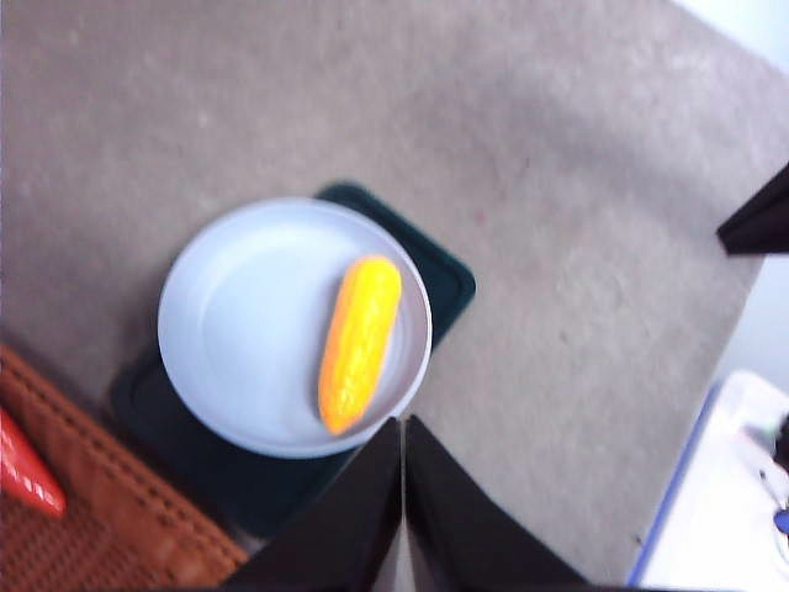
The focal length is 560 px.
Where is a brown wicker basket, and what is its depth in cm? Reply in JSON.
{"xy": [111, 518], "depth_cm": 35.4}
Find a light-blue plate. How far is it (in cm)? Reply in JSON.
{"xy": [236, 333], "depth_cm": 44.2}
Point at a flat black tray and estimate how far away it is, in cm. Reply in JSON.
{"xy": [443, 278], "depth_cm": 49.8}
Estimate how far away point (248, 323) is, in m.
0.448
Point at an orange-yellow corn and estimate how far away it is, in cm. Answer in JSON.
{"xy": [358, 341], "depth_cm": 41.9}
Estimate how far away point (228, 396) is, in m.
0.416
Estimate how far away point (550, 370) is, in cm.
48.1
